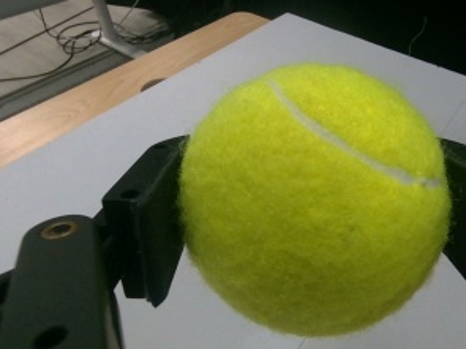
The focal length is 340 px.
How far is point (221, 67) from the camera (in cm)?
43.6
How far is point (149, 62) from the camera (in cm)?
47.5
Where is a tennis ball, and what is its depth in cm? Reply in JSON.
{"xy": [313, 198], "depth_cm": 7.0}
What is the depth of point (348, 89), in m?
0.078
